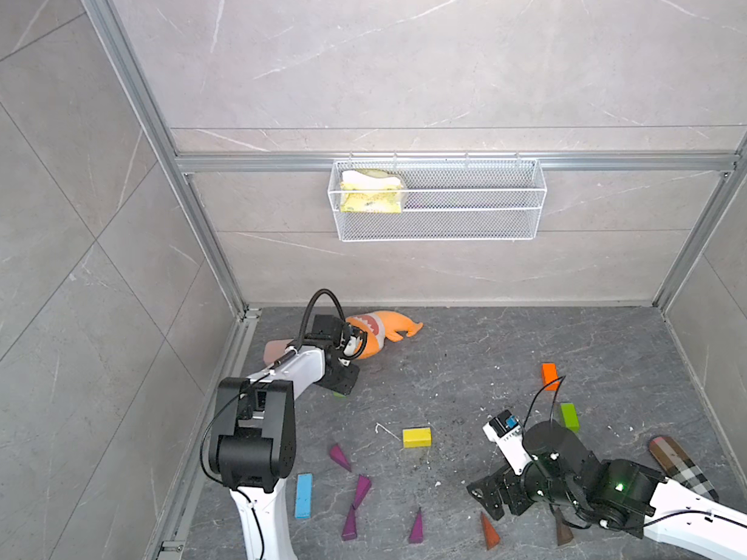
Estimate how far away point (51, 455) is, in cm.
66.1
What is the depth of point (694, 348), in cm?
114.1
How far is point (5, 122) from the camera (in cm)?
59.1
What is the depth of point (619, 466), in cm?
56.8
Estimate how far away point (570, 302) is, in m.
1.27
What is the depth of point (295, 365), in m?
0.66
